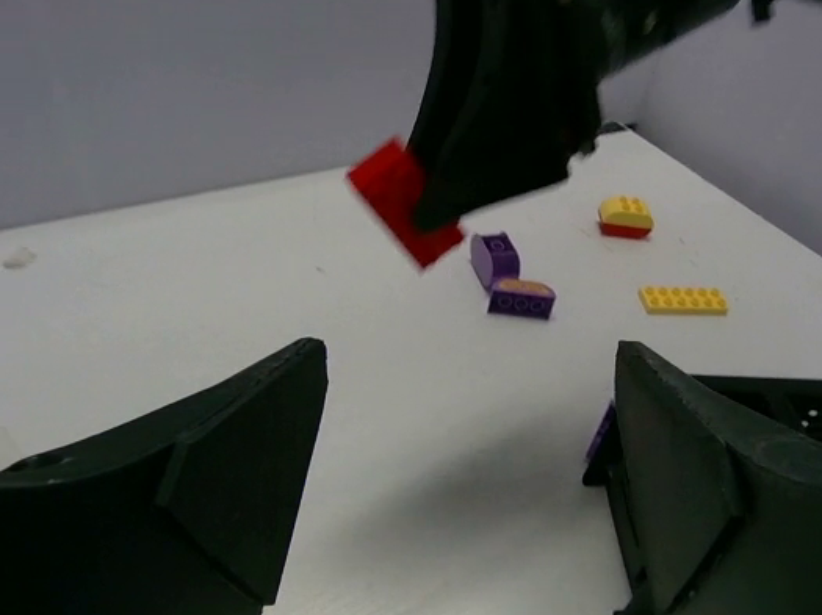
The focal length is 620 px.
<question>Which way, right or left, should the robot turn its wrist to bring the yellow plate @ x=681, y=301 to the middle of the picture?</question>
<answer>right</answer>
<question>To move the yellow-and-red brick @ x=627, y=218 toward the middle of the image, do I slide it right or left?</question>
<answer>left</answer>
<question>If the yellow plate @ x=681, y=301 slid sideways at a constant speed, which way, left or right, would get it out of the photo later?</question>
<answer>left</answer>
